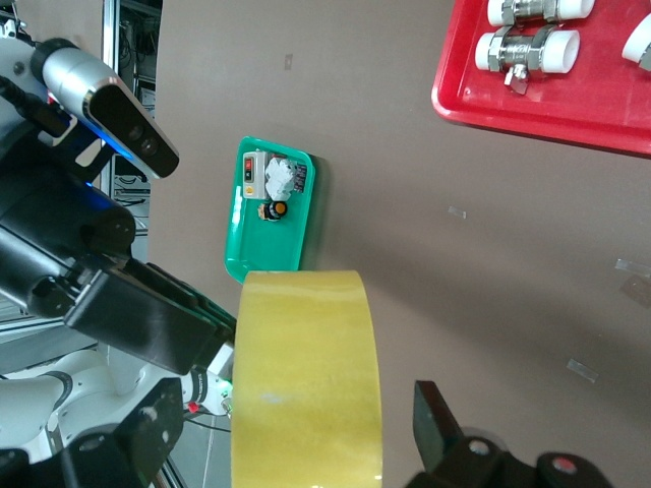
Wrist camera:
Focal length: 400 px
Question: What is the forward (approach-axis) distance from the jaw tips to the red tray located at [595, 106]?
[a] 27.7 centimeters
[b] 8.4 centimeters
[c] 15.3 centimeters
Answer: a

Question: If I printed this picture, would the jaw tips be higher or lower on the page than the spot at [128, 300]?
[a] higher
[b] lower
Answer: b

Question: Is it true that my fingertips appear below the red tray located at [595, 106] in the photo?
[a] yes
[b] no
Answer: a

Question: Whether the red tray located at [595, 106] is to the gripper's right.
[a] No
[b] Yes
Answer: b

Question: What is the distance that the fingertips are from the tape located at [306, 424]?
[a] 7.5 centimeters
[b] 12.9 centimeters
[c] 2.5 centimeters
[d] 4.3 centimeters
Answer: c

